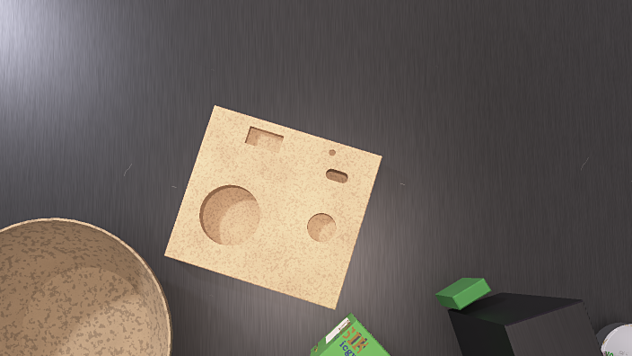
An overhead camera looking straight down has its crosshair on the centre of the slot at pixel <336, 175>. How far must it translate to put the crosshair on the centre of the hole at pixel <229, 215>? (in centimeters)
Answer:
8.1 cm.
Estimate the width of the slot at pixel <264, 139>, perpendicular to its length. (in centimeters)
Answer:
1.3 cm.
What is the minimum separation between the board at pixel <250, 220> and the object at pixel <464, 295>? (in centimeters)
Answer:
6.7 cm.
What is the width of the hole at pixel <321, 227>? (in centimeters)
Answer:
2.1 cm.
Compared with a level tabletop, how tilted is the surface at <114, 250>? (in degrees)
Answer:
60 degrees.
